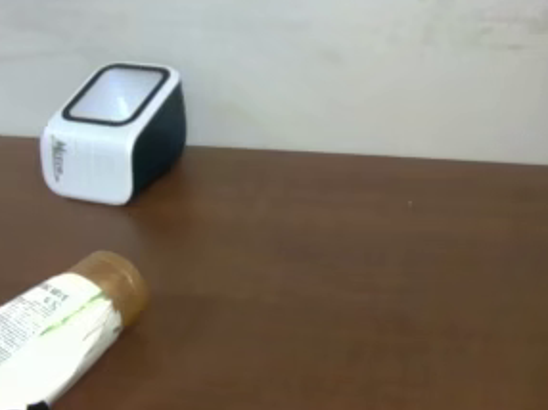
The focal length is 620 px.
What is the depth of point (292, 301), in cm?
41.4
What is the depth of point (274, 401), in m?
0.335
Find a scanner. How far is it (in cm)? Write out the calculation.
Pixel: (115, 131)
Edges: (41, 134), (186, 134)
Span in pixels = 186 - 41 = 145 px
Actual span ~ 12.7 cm
Distance from the camera = focal length * actual span / span in pixels = 620 * 12.7 / 145 = 54.3 cm
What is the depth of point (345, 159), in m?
0.617
